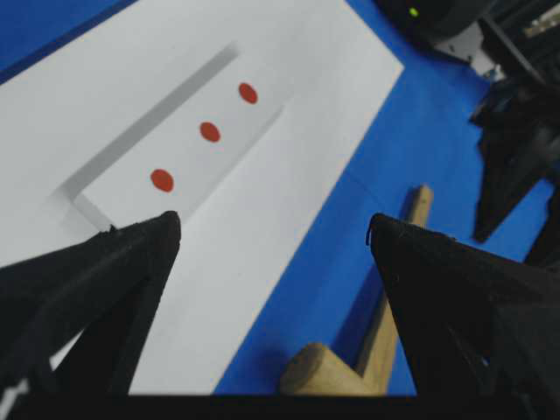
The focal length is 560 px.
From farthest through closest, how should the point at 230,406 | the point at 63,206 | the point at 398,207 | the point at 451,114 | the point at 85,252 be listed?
the point at 451,114 > the point at 398,207 > the point at 63,206 > the point at 85,252 > the point at 230,406

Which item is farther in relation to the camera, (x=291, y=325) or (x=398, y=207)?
(x=398, y=207)

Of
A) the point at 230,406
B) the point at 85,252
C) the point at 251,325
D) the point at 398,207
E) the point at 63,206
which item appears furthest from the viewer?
the point at 398,207

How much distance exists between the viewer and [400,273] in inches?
5.53

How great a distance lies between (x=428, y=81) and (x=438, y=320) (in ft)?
1.92

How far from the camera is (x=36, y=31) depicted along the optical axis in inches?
14.97

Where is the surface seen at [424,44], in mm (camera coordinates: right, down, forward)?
(189, -200, 684)

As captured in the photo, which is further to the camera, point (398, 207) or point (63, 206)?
point (398, 207)

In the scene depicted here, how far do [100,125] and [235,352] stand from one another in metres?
0.17

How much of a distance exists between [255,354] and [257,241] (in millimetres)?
81

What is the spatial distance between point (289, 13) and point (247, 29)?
2.71 inches

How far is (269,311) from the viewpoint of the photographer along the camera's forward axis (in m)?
0.40

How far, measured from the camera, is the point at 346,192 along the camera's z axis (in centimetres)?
50.3

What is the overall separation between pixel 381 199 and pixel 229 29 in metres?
0.21

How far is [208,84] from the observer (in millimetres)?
423

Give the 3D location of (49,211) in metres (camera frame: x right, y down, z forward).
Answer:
(-0.131, 0.003, 0.329)

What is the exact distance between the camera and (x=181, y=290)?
0.36m

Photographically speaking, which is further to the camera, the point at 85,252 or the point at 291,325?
the point at 291,325

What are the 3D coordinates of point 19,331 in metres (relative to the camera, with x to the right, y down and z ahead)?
(-0.040, 0.020, 0.090)

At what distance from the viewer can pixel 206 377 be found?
0.34 metres

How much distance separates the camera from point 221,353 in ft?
1.18

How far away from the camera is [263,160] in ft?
1.47

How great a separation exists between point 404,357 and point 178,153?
0.25 m
